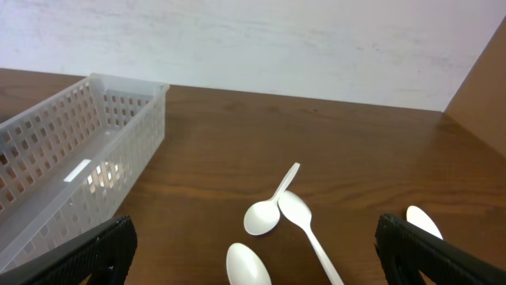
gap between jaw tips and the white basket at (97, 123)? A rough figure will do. Roughly 400 mm
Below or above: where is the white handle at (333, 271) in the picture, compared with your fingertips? Below
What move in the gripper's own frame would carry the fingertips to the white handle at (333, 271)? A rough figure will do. Right 84 mm / down 159 mm / forward 111 mm
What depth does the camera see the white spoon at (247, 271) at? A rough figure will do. Roughly 244 mm
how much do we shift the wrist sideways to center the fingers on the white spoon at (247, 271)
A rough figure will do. Left 4 mm
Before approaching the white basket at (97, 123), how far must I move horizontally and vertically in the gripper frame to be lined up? Left 246 mm / down 71 mm
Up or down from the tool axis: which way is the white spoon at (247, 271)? Down
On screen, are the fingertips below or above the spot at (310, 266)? Above
